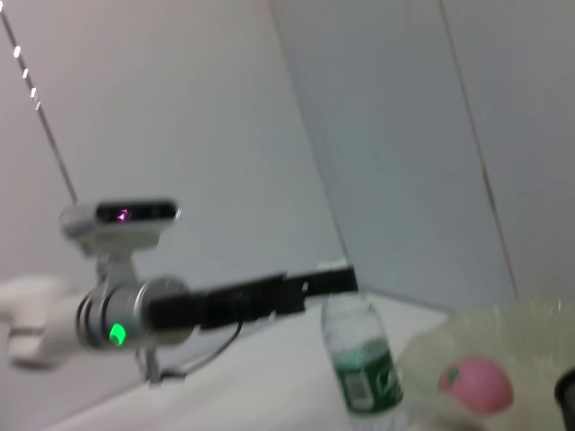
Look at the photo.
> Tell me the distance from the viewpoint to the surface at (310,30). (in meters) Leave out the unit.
0.837
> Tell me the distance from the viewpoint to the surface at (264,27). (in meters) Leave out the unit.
0.933
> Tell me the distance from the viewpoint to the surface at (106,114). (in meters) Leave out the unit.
0.827
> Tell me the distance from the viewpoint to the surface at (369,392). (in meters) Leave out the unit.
0.512
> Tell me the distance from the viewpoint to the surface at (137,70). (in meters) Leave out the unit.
0.847
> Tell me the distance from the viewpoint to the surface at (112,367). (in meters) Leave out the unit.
0.851
